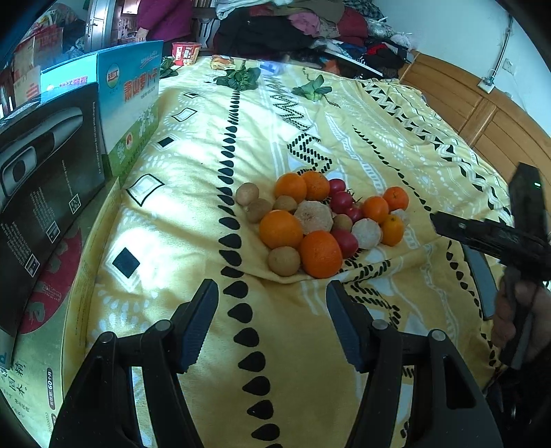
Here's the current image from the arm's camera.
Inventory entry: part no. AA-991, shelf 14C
Work out how far the yellow patterned blanket located at 193,193 is from the camera's viewpoint. Report lengths in millimeters.
Around 188mm
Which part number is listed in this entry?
AA-991
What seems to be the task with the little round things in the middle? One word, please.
Picking
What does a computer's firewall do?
filters network traffic
What's the depth of the blue-green carton located at 134,110 in this frame (millimeters)?
Around 179mm
What's farther from the viewpoint: the spot at pixel 393,96 or the spot at pixel 277,207?
The spot at pixel 393,96
Estimate the real-world distance between the blue-green carton located at 134,110 and the yellow patterned blanket located at 193,193. Report lengths in millimeters.
Around 138mm
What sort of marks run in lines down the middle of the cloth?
dark, leaf-like oval shapes
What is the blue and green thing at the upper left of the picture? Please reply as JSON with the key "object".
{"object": "box"}
